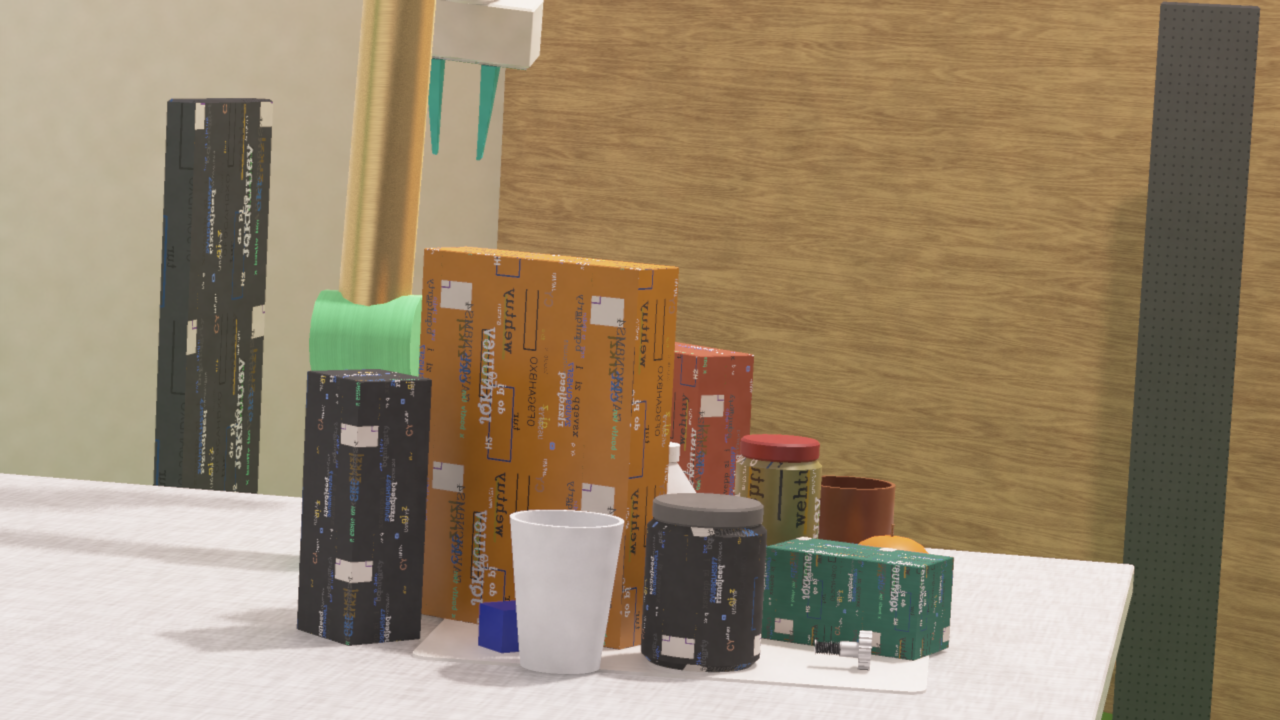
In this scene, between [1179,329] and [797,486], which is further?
[1179,329]

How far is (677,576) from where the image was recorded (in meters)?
2.264

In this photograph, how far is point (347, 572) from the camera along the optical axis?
7.582 ft

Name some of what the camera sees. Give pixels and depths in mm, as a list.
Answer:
- cube [498,626]: 2305 mm

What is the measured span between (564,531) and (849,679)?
24.2cm

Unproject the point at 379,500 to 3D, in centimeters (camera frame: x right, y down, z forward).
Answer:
(-19.4, 10.5, 231.6)

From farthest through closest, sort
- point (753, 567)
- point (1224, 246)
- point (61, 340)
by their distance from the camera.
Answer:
point (61, 340)
point (1224, 246)
point (753, 567)

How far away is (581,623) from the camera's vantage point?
223.4 cm

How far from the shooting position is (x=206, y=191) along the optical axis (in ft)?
13.852

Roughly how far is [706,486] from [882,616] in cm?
30.7

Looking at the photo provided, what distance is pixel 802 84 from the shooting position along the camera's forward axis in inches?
231.75

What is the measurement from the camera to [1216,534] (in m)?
4.836

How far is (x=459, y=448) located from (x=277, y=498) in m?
0.660

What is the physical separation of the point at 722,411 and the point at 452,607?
0.335 metres

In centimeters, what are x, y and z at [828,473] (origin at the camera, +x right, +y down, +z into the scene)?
(35.6, 21.5, 586.9)

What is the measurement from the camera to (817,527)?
248.7 cm

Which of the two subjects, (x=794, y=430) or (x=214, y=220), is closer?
(x=214, y=220)

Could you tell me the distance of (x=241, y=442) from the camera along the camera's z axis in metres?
4.447
